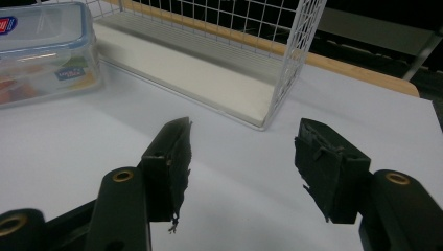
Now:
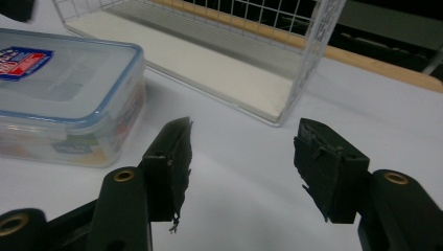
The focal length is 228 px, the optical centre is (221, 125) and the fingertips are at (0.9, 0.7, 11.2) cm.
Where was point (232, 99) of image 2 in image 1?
[218, 105]
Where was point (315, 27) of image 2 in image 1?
[291, 38]
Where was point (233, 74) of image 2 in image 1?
[219, 81]
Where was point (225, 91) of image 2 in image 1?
[211, 98]
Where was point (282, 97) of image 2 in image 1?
[266, 102]
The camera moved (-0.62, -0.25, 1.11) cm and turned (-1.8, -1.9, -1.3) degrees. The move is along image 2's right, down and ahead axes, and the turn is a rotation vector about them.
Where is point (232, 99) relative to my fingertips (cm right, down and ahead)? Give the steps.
Same point in image 1: (218, 105)
Lens distortion: small
With the camera's turn undone = (218, 105) rotated by (1.8, 1.9, 1.3) degrees = (226, 98)
Parallax in x = 226 - 232 = -6 px, too small to triangulate
Depth ≈ 27.8 cm
Right of the camera = (x - centre x) * depth / focal length = (232 - 221) * 27.8 / 228 = 1.3 cm
Down from the camera = (y - centre y) * depth / focal length = (99 - 125) * 27.8 / 228 = -3.2 cm
Offset = (right, down, depth) - fingertips = (1.3, -3.2, 27.8) - (0.9, 0.7, 11.2) = (0.4, -3.9, 16.6) cm
Would the fingertips close on that exact spot? no
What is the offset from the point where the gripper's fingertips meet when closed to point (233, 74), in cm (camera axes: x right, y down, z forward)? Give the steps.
Same point in image 1: (219, 81)
Lens distortion: small
With the camera's turn undone = (219, 81) rotated by (1.8, 1.9, 1.3) degrees = (228, 74)
Parallax in x = 228 - 233 = -5 px, too small to triangulate
Depth ≈ 30.8 cm
Right of the camera = (x - centre x) * depth / focal length = (233 - 221) * 30.8 / 228 = 1.6 cm
Down from the camera = (y - centre y) * depth / focal length = (74 - 125) * 30.8 / 228 = -6.9 cm
Offset = (right, down, depth) - fingertips = (1.6, -6.9, 30.8) - (0.9, 0.7, 11.2) = (0.7, -7.6, 19.6) cm
Would the fingertips close on that exact spot? no
